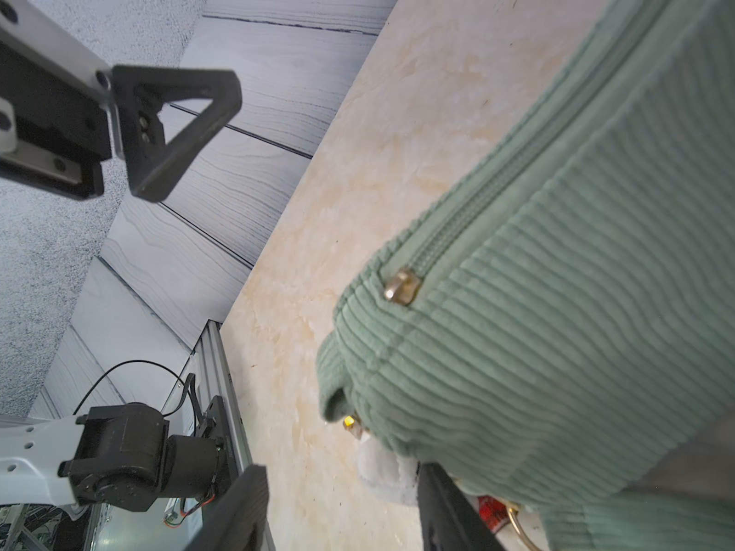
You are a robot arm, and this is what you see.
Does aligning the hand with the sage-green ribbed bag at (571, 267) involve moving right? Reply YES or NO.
YES

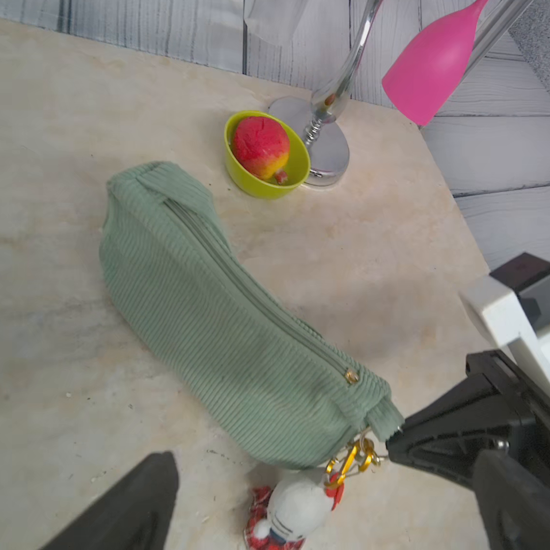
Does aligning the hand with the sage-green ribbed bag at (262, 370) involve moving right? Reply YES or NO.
NO

